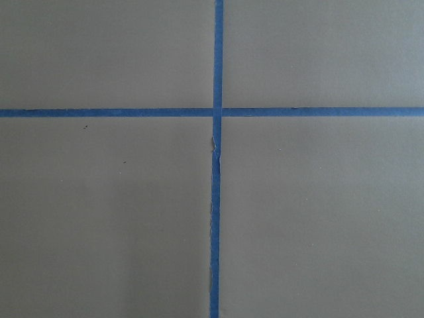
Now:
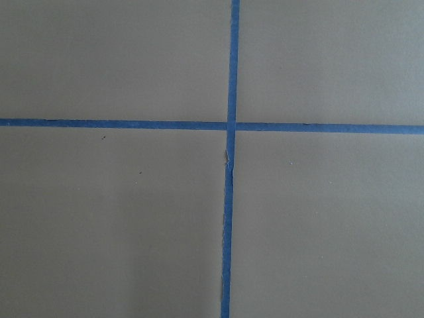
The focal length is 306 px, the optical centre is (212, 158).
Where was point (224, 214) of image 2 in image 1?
[211, 203]
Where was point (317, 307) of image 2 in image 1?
[308, 296]
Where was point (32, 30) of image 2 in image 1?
[8, 17]
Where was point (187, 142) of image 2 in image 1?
[172, 129]
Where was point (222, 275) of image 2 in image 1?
[211, 265]
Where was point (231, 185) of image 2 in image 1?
[218, 173]
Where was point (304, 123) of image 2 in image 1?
[292, 107]
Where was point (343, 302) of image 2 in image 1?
[335, 290]
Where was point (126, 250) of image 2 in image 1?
[111, 242]
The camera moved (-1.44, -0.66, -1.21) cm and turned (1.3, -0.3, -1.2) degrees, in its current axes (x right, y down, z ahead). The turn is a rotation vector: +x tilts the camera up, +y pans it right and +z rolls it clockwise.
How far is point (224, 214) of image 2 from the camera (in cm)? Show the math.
In image 1: (211, 203)
Lens distortion: small
Corrected for the turn = (211, 203) rotated by (-1.3, 0.3, 1.2) degrees = (212, 210)
Shift in x = 212 − 224 = -12 px
Pixels from centre = 212 − 212 = 0 px
Depth = (focal length × move right − pixels from centre × move ahead) ÷ shift = (306 × (-1.44) − 0 × (-1.21)) ÷ (-12) = (-440.64 − 0) ÷ (-12) = -440.64 ÷ (-12) = 36.7 cm
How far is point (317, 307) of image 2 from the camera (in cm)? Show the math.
In image 1: (308, 296)
Lens distortion: small
Corrected for the turn = (308, 296) rotated by (-1.3, 0.3, 1.2) degrees = (308, 307)
Shift in x = 308 − 317 = -9 px, too small to triangulate
Depth by eye ≈ 35.1 cm
